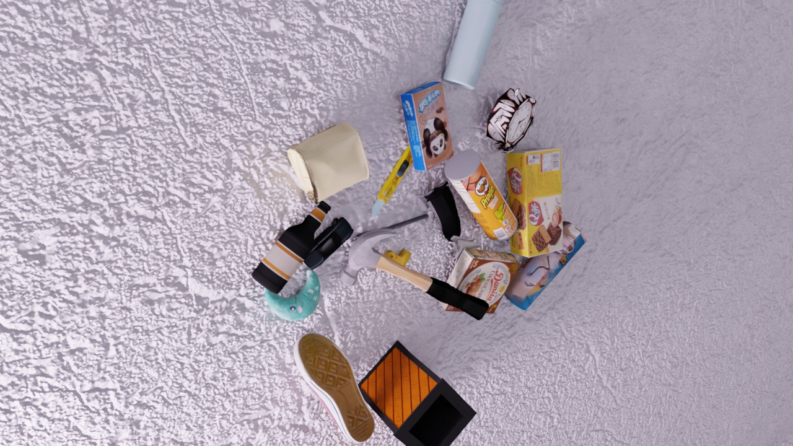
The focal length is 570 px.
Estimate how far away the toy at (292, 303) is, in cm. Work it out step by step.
Edges: (268, 307), (319, 281)
True size across the view ≈ 10.5 cm
Size in the image = √((319 - 268)² + (307 - 281)²) = 57 px
Depth = focal length × true size / size in the image = 570 × 10.5 / 57 = 105.0 cm
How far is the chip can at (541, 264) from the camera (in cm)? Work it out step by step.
Edges: (576, 228), (511, 302)
True size across the view ≈ 23.3 cm
Size in the image = √((576 - 511)² + (302 - 228)²) = 98 px
Depth = focal length × true size / size in the image = 570 × 23.3 / 98 = 135.5 cm
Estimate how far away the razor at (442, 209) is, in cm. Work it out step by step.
Edges: (435, 187), (459, 236)
True size across the view ≈ 11.1 cm
Size in the image = √((459 - 435)² + (236 - 187)²) = 55 px
Depth = focal length × true size / size in the image = 570 × 11.1 / 55 = 115.0 cm
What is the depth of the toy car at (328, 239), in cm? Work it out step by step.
Edges: (306, 265), (348, 222)
True size across the view ≈ 11.2 cm
Size in the image = √((348 - 306)² + (265 - 222)²) = 60 px
Depth = focal length × true size / size in the image = 570 × 11.2 / 60 = 106.4 cm
